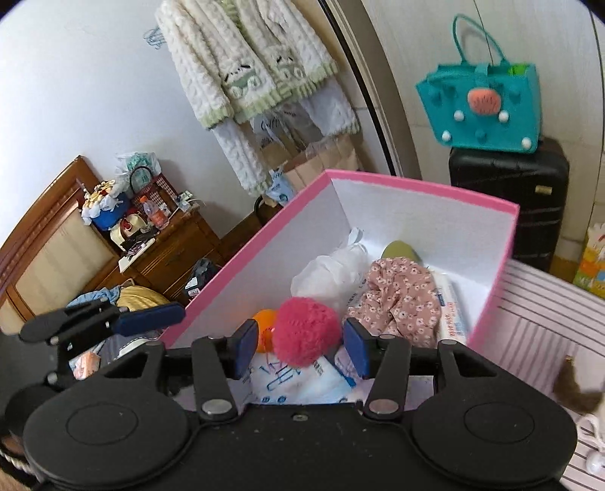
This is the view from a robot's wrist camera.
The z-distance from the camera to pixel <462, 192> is 0.191 m.
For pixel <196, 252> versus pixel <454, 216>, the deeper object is pixel <196, 252>.
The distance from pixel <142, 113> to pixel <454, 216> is 1.500 m.
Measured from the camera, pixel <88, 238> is 1.084 m away.
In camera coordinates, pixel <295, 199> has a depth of 0.282 m.
